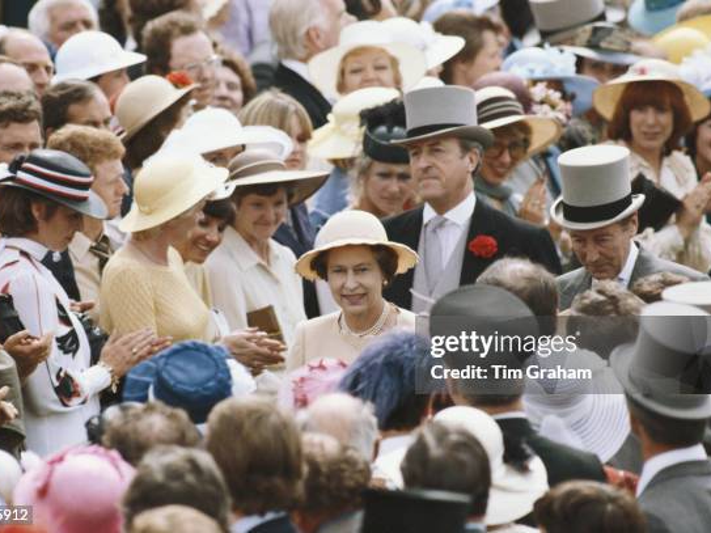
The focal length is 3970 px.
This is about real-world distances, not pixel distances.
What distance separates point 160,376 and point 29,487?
1.76 m

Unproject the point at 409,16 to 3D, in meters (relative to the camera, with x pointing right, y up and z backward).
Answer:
(0.38, 1.75, -27.86)

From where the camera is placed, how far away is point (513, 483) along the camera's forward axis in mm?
12002

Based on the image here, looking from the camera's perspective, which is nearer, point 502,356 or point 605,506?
point 605,506

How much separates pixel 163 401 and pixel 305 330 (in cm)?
395

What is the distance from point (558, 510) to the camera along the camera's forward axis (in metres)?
10.8

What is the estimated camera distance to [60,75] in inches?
841

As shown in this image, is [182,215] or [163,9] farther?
[163,9]

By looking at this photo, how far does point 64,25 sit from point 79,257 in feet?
21.9

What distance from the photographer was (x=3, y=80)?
63.4 ft

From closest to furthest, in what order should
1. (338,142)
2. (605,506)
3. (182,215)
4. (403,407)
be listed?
(605,506), (403,407), (182,215), (338,142)

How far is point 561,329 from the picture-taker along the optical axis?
14.5m

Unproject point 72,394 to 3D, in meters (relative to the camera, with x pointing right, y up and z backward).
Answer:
(-1.08, -0.49, -15.13)

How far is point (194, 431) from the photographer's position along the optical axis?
451 inches

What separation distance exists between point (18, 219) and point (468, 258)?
318cm

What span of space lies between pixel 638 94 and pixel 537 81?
171 centimetres

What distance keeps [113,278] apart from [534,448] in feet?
13.7

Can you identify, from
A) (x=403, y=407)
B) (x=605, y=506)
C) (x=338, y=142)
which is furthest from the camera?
(x=338, y=142)

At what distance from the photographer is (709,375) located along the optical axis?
12.8 metres

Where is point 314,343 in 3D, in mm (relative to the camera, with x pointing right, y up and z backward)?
(-167, -317, -16296)

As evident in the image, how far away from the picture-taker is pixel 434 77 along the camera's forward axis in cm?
2264

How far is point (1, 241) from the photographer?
1532cm

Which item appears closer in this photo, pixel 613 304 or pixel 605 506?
pixel 605 506
